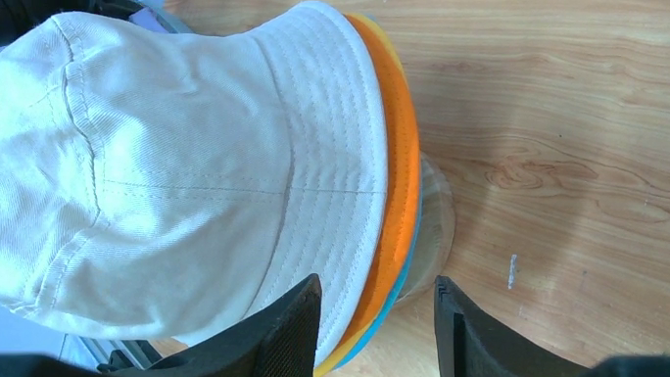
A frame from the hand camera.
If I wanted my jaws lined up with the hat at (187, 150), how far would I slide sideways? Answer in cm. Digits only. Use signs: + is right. -7.8
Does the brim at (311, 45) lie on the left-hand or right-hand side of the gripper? left
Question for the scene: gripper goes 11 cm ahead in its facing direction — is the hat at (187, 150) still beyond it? no
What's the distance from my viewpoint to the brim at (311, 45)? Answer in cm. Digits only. 21.3
